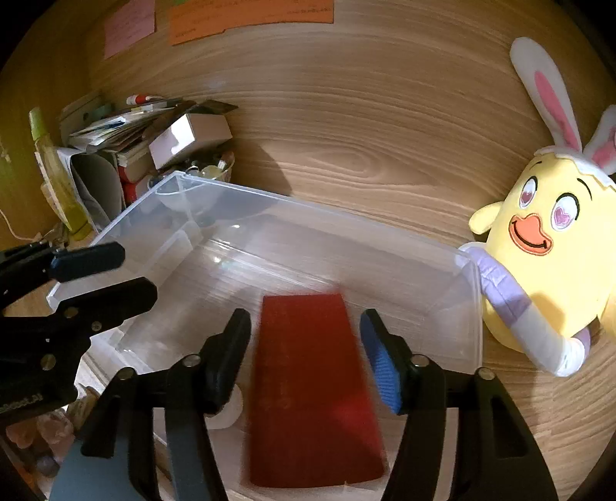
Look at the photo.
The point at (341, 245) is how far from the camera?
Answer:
Approximately 0.169 m
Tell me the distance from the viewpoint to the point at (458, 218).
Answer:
Approximately 0.233 m
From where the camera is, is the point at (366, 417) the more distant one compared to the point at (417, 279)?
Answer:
No
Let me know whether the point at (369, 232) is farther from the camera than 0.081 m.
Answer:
Yes
